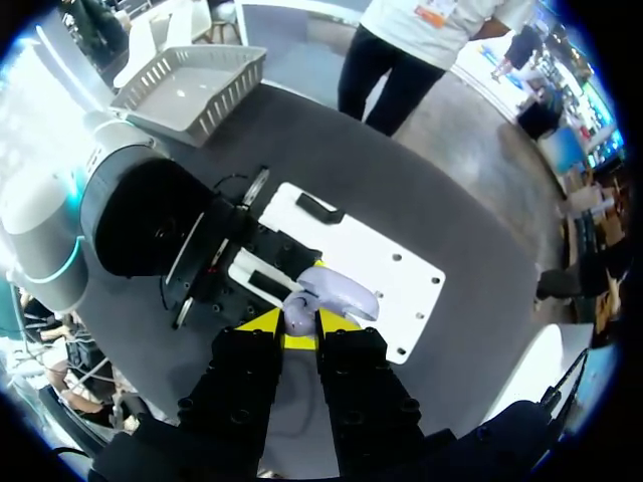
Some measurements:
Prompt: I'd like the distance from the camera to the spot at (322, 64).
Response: 49.2 in

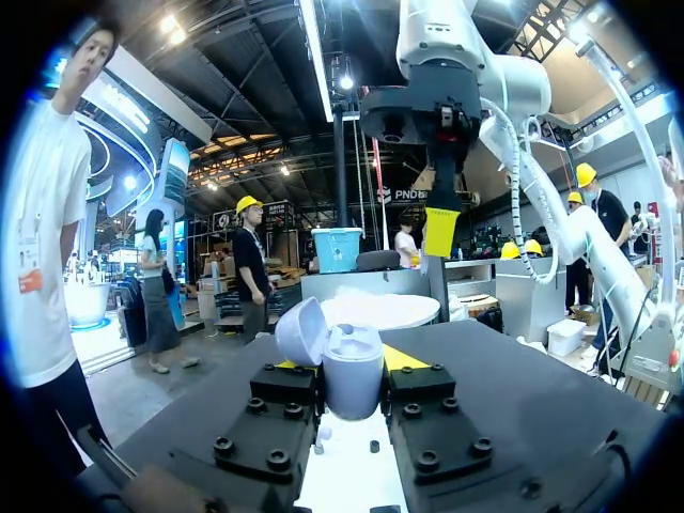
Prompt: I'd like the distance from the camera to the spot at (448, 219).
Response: 5.8 in

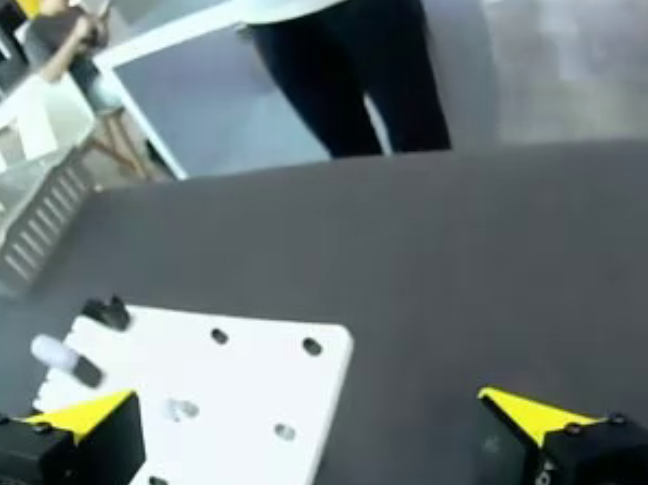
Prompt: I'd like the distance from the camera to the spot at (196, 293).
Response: 15.5 in

